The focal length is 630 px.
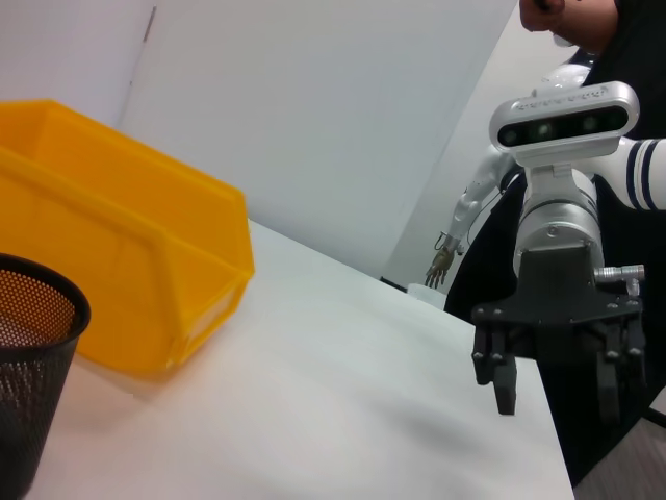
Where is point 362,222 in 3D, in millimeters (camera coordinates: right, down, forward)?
(48, -40, 835)

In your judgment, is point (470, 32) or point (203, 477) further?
point (470, 32)

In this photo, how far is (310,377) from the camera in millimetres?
532

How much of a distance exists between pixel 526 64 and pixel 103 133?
2.26 meters

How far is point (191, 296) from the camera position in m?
0.53

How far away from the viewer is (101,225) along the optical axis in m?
0.39

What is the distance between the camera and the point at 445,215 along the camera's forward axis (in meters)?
2.72

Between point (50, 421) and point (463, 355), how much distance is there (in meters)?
0.49

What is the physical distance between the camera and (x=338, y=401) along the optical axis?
0.52 metres

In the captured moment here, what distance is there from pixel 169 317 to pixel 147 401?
0.06 metres

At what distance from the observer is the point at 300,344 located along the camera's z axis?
578 millimetres

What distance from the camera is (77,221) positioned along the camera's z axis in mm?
397

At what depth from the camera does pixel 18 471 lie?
30.1 cm

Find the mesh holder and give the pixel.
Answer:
(31, 365)

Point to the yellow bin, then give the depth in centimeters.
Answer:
(157, 282), 39.6 centimeters

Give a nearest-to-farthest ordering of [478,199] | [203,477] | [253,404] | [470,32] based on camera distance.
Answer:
[203,477], [253,404], [470,32], [478,199]

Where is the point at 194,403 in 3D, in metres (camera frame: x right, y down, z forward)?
(-0.091, 0.105, 0.441)

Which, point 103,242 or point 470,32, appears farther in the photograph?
point 470,32

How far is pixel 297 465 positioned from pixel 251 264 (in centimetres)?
17.0
